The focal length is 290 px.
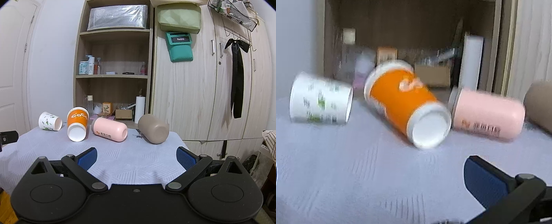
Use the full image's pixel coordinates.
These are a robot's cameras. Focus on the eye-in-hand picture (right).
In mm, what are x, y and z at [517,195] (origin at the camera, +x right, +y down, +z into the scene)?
(34, 27, 88)

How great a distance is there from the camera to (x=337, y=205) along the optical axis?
0.829ft

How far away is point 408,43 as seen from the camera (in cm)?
102.4

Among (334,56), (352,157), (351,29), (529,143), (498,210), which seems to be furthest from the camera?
(351,29)

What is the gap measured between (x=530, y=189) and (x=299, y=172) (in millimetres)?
258

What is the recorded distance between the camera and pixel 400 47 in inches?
40.35

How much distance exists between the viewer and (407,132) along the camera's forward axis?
37.3 cm

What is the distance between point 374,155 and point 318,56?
1.633 feet

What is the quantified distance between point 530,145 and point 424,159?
0.574 feet

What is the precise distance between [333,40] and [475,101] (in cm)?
56.3

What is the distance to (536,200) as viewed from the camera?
3.43 inches

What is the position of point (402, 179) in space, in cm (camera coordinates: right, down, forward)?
(-1.2, 7.2, 30.9)

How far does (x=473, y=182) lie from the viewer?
13.9 centimetres

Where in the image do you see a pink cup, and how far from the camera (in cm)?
(488, 114), 41.4 cm

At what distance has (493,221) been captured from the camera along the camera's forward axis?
0.242 feet

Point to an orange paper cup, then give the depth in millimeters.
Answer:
[406, 103], 381 millimeters

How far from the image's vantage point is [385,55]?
0.948m

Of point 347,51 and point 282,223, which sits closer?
point 282,223

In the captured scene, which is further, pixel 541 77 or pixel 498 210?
pixel 541 77
